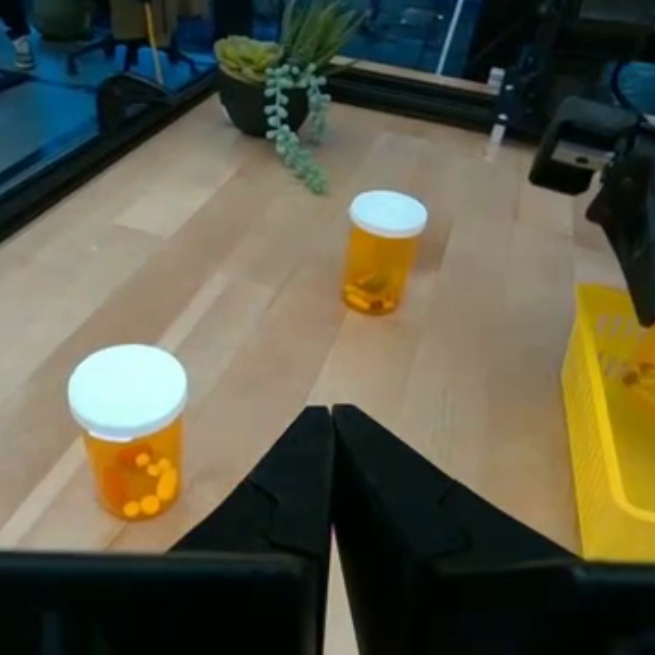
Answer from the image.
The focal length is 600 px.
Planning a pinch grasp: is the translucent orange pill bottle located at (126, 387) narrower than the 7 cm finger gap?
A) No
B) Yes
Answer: B
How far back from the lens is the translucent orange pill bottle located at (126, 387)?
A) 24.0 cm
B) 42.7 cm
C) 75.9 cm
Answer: A
